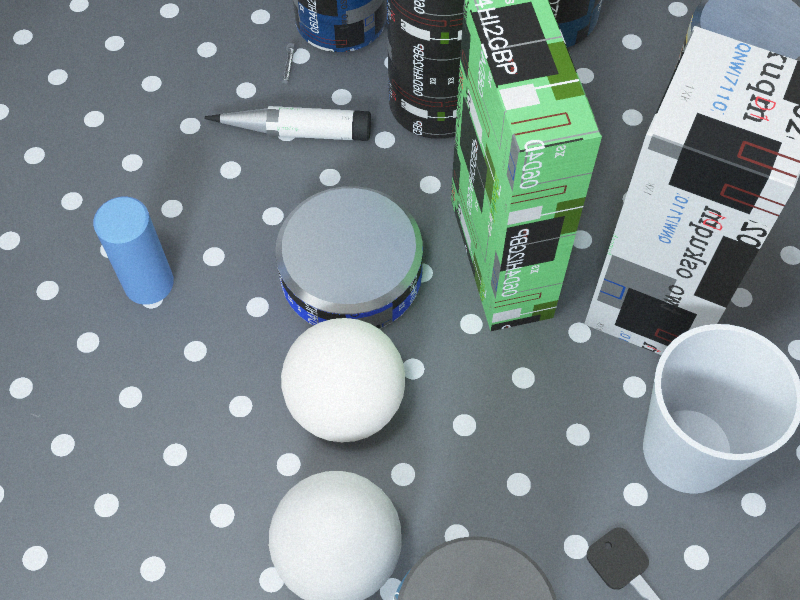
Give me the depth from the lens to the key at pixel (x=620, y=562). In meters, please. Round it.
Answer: Approximately 0.57 m.
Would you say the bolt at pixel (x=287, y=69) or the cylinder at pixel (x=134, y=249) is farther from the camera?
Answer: The bolt is deeper.
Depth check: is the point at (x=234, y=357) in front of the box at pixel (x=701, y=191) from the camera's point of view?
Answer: no
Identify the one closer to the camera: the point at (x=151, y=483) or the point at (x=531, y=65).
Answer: Pretty sure it's the point at (x=531, y=65).
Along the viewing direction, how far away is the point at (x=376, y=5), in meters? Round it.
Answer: Its depth is about 0.71 m.
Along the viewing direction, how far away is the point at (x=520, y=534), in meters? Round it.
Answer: The depth is 0.58 m.
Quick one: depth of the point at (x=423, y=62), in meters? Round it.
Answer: About 0.63 m.
